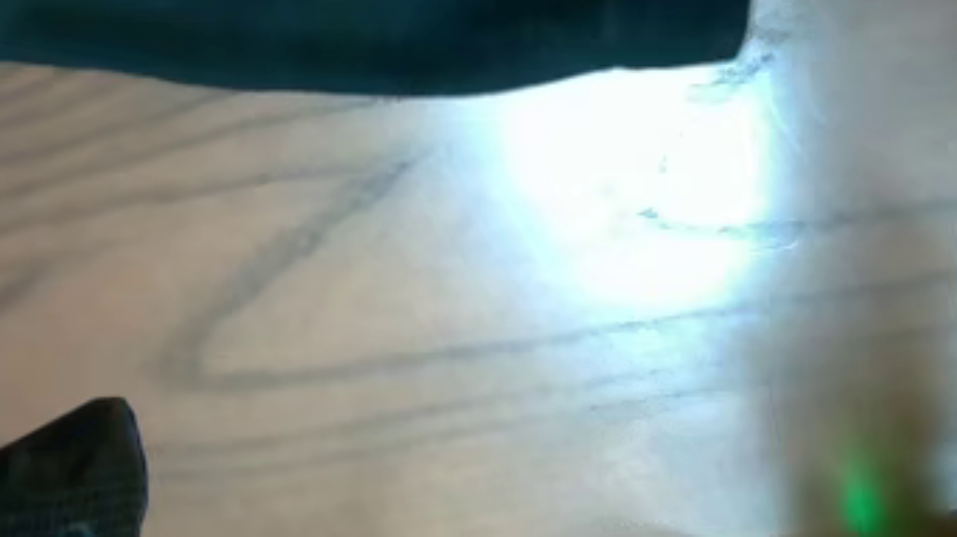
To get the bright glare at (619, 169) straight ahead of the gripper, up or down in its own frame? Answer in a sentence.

In gripper coordinates, pointing straight at the bright glare at (619, 169) requires the gripper to move down.

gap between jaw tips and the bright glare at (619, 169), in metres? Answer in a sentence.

The separation between the fingertips and the bright glare at (619, 169) measures 0.112 metres.

